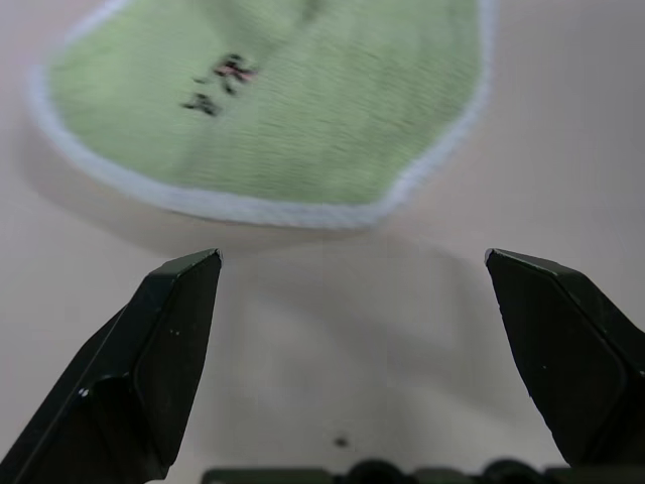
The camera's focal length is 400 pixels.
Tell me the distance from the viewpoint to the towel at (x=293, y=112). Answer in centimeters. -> Estimated at 15.5 centimeters.
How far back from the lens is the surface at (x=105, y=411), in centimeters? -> Approximately 5.8 centimeters.
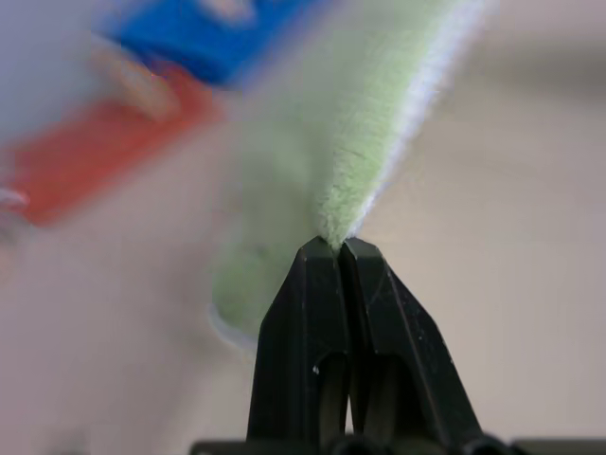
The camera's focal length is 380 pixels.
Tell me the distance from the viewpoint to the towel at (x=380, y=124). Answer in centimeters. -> Estimated at 10.0 centimeters.
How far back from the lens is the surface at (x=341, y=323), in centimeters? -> Approximately 6.3 centimeters.
